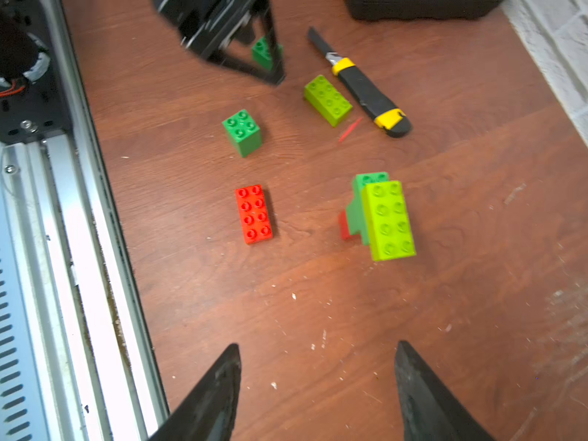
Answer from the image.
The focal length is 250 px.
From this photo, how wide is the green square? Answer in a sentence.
The width across the green square works out to 0.035 m.
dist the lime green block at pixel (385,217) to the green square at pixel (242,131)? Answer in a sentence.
The distance separating the lime green block and the green square is roughly 0.191 m.
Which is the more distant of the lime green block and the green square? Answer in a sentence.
Of the lime green block and the green square, the one with the larger depth is the green square.
